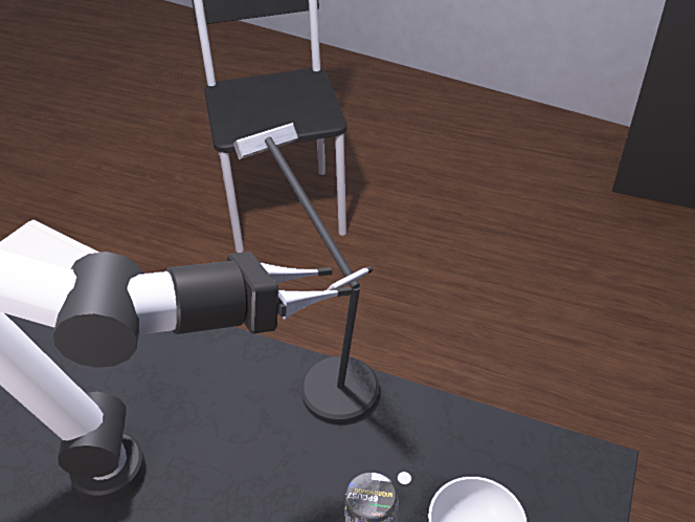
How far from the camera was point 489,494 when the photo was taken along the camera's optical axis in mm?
1021

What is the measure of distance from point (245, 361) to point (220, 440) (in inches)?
6.17

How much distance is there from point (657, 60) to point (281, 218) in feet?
4.58

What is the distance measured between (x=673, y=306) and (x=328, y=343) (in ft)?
3.66

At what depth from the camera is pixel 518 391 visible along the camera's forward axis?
7.153 feet

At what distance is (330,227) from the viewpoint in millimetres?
2730

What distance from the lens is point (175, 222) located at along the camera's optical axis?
277.1 centimetres

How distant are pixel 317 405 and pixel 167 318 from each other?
45.3 centimetres

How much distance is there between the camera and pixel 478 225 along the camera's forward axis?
8.928ft

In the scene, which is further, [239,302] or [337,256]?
[337,256]

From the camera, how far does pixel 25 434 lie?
1138 millimetres

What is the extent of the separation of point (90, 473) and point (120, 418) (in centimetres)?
8.2

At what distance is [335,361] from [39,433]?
48.0 centimetres

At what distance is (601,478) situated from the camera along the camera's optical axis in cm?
107.1

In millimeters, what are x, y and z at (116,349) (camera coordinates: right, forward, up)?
(-230, 728, -88)

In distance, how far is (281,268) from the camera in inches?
33.81

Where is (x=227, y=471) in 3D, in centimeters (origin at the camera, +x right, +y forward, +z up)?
(-17.7, 108.7, -31.0)

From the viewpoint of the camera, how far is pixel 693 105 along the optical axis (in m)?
2.51

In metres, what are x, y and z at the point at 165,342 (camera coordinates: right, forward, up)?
(-0.315, 1.271, -0.141)

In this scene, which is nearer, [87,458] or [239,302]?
[239,302]
